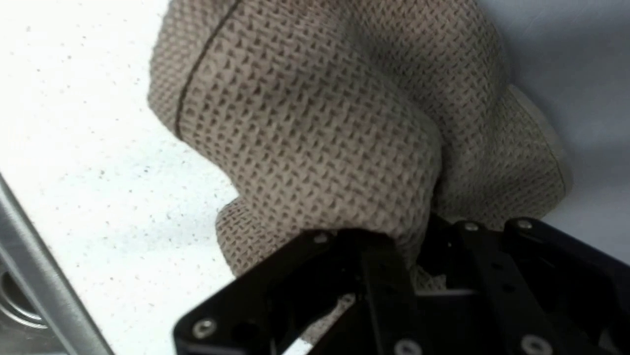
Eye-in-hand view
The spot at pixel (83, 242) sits 10.8 in from the camera.
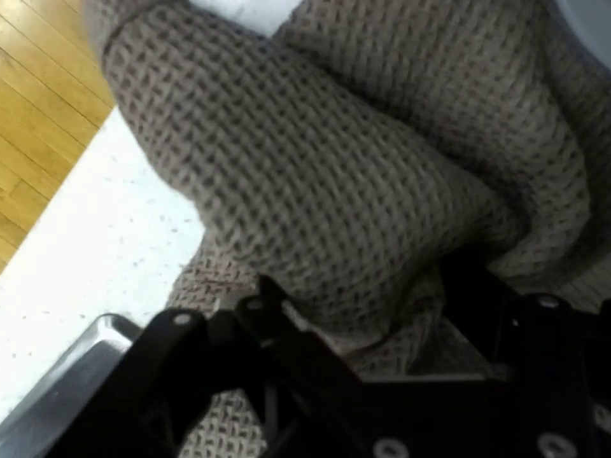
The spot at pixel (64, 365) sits 7.9 in from the camera.
